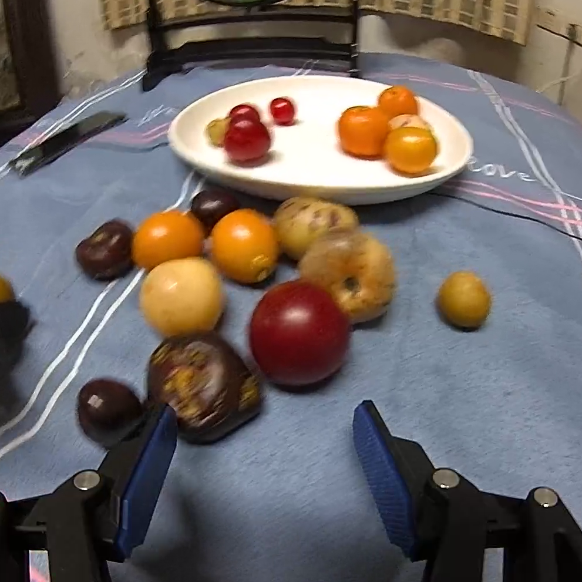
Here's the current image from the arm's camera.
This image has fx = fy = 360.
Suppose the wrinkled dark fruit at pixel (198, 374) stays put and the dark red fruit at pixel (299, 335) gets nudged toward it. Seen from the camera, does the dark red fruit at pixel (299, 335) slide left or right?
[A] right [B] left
B

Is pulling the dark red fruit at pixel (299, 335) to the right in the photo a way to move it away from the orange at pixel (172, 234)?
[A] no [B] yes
B

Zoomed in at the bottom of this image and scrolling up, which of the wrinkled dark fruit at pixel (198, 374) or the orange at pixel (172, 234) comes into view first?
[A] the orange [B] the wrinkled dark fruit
B

